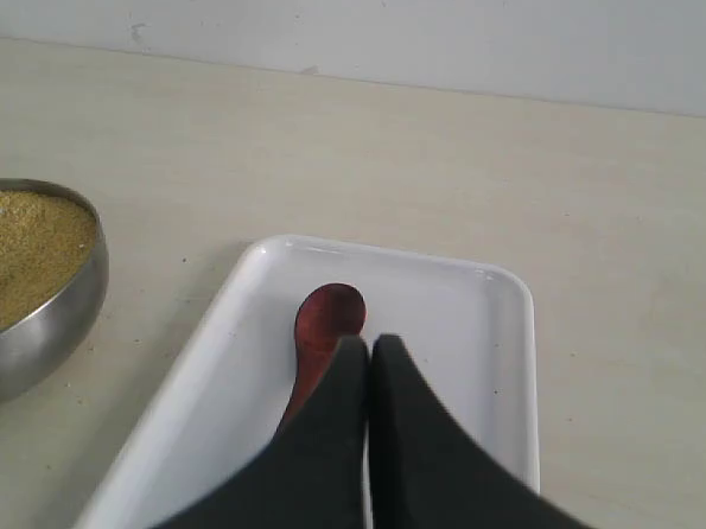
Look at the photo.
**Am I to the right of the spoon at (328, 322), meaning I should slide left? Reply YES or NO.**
YES

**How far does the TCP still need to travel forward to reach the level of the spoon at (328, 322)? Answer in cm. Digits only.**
21.5

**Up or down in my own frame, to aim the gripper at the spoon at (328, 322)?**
down

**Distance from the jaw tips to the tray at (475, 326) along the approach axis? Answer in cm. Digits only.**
23.2

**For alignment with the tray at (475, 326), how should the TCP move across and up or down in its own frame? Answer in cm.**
right 6.7, then down 12.7

